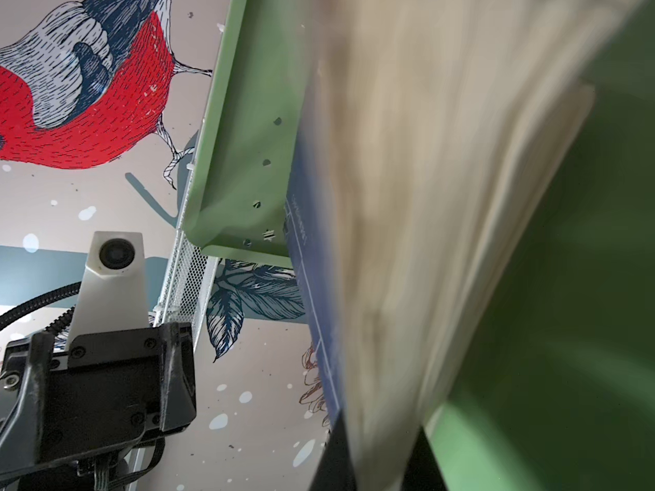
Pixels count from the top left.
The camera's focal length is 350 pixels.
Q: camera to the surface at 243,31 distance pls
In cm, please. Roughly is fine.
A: About 22cm from the camera.
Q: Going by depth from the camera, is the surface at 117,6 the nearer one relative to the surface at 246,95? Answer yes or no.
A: no
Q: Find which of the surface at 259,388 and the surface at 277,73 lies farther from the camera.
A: The surface at 259,388 is further.
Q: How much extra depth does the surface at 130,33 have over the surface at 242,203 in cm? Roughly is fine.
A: The surface at 130,33 sits 23cm further back.
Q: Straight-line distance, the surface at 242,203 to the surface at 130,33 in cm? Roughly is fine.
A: They're about 39cm apart.
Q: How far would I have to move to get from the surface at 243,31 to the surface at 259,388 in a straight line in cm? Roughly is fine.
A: I get 64cm.
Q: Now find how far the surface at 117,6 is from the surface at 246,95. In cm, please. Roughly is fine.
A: 39cm or so.
